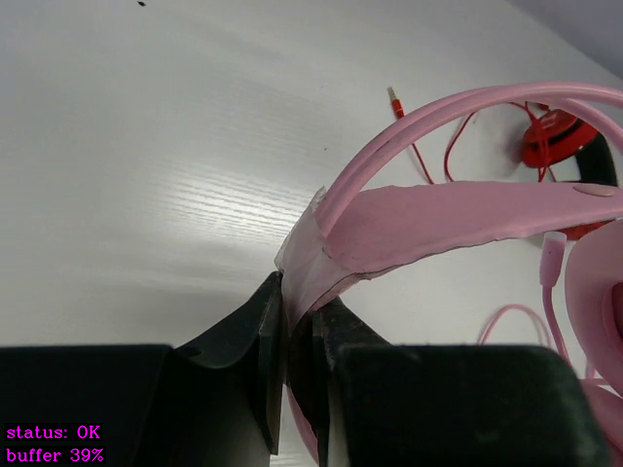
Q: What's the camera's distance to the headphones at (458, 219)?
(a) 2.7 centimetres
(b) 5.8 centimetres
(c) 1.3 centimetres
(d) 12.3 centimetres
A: d
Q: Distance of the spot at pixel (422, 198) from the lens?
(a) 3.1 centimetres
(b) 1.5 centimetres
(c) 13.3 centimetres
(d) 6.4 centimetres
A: c
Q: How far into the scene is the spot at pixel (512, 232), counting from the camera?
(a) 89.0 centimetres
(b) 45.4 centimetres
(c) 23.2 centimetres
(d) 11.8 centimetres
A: d
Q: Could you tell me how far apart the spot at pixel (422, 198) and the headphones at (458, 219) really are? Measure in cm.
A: 1.5 centimetres
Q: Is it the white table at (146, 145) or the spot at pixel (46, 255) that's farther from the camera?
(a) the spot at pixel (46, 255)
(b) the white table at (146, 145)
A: b
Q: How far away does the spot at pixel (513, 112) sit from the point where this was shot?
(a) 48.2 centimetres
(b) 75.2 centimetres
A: a
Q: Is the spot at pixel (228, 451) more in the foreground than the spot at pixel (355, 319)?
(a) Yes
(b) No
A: a
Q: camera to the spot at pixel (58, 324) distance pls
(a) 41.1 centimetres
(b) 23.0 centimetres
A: b
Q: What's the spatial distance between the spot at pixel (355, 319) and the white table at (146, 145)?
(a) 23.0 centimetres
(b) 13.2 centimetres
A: a
